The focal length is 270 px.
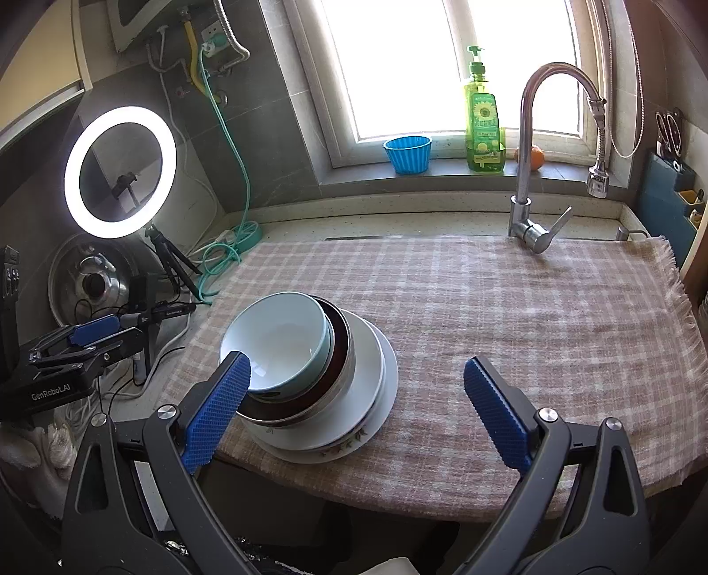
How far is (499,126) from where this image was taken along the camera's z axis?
0.443 metres

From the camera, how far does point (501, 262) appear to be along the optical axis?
1.320ft

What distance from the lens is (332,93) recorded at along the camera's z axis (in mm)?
579

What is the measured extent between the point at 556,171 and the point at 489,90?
258 mm

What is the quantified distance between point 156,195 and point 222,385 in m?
0.552

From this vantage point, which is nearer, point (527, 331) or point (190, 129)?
point (527, 331)

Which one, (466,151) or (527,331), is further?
(466,151)

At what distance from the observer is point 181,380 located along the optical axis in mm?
373

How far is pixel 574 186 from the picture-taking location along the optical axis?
0.448 meters

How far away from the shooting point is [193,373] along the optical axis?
15.06 inches

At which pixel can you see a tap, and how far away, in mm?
(524, 174), 353 mm

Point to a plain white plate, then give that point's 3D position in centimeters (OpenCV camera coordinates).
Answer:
(372,376), at (1.7, 9.7, 26.3)

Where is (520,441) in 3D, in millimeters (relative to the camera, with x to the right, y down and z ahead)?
(52, 51, 63)

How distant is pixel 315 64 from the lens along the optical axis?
20.55 inches

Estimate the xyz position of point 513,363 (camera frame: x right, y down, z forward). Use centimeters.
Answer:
(19.3, 10.2, 28.1)

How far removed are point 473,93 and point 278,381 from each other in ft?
1.917

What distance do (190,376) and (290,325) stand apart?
0.273 meters

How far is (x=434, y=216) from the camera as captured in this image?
0.596m

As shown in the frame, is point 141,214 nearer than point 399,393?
No
